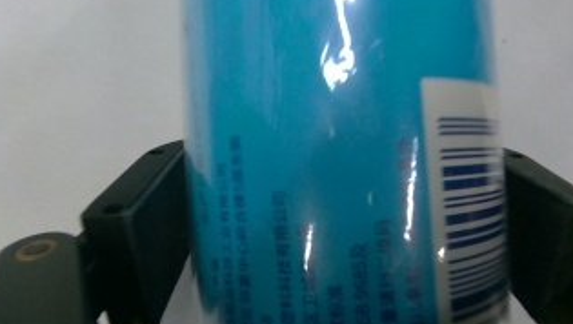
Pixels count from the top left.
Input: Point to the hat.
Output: Can't see any hat.
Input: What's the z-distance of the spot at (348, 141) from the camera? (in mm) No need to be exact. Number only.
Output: 62
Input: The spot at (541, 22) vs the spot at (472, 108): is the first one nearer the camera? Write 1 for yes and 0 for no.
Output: 0
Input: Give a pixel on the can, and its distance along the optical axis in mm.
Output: (339, 184), 61 mm
